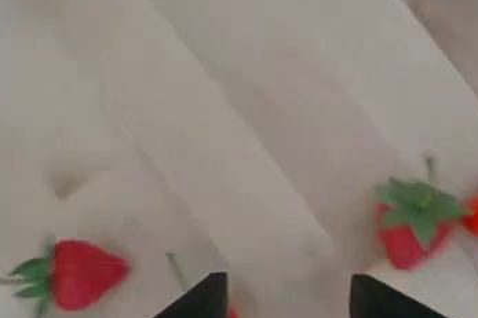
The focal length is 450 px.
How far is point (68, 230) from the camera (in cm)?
21.8
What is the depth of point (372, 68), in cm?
20.9
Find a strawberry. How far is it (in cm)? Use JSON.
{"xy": [420, 211], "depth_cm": 18.8}
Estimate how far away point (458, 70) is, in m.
0.207
